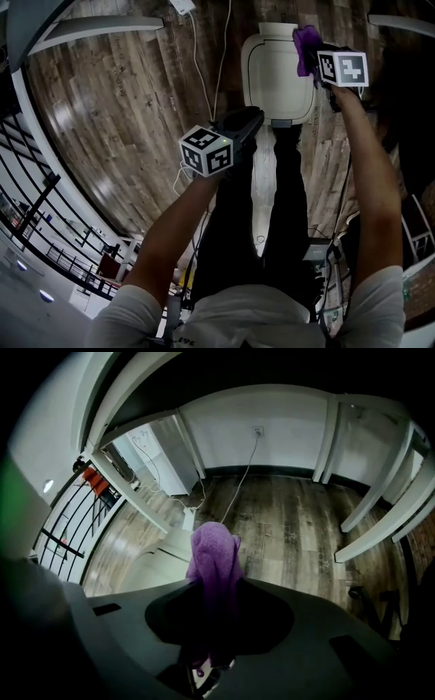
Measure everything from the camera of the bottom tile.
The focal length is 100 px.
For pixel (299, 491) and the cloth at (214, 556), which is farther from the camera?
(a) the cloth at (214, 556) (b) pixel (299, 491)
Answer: b
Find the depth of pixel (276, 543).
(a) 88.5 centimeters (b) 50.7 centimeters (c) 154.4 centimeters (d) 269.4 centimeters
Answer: b
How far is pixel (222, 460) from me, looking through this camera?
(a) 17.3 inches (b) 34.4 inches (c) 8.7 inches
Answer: b
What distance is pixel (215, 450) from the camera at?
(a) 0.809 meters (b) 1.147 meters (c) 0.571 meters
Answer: a
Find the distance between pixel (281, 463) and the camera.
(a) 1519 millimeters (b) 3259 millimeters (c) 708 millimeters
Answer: c
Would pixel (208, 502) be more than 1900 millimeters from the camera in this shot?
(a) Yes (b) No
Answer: b
